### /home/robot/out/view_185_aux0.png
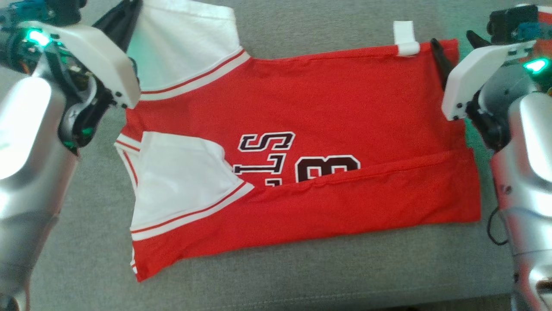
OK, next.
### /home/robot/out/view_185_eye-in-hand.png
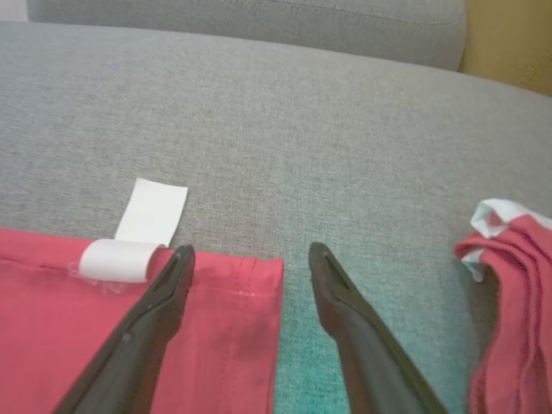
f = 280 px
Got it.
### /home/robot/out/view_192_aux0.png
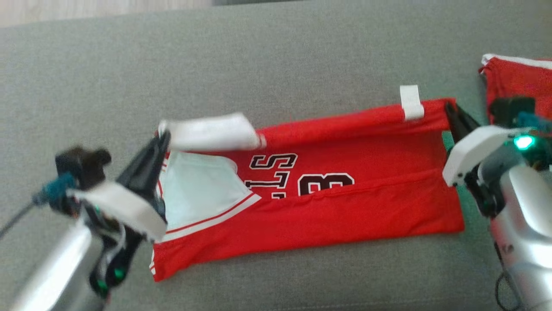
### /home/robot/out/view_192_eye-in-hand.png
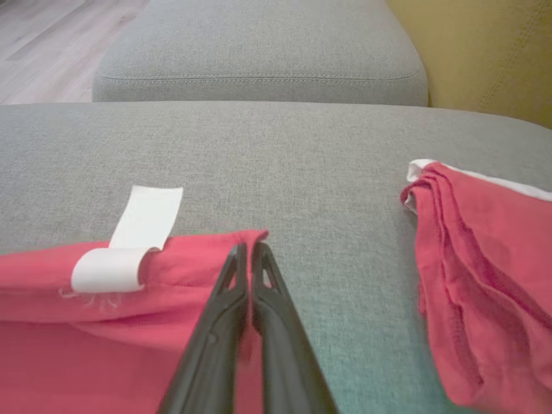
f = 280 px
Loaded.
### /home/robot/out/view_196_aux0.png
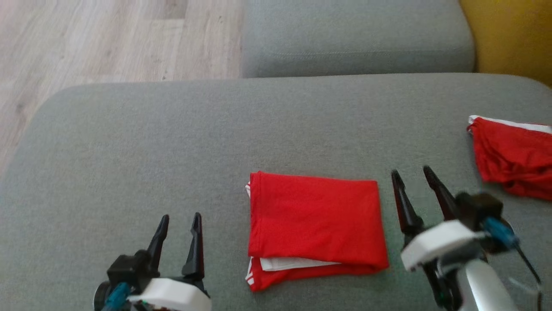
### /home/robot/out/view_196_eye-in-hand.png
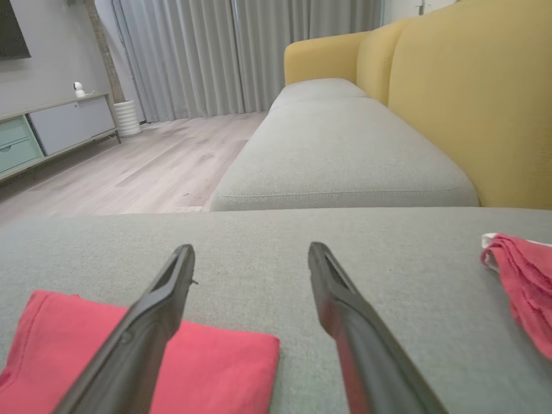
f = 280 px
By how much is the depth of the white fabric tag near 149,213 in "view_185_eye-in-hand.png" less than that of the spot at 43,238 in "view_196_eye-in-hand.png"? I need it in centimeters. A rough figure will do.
30cm.
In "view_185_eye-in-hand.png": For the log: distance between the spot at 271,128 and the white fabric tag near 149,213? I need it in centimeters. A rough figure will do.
9cm.
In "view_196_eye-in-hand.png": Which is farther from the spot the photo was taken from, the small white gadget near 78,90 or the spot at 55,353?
The small white gadget near 78,90.
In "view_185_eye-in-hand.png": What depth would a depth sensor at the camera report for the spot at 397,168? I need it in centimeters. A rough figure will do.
17cm.
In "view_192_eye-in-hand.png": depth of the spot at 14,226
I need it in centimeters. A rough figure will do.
17cm.
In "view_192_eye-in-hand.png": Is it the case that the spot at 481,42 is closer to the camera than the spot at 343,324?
No.
